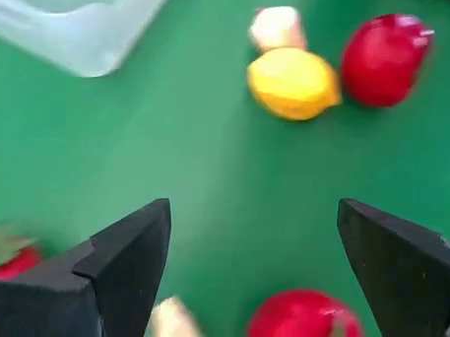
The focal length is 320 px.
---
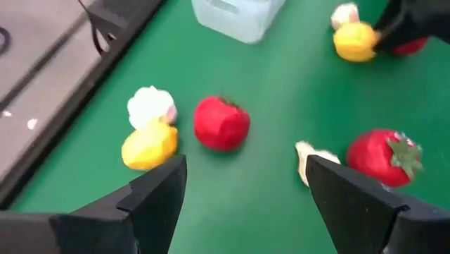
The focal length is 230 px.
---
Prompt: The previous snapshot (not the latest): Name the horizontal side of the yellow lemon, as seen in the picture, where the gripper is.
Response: left

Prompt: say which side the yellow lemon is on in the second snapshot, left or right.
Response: left

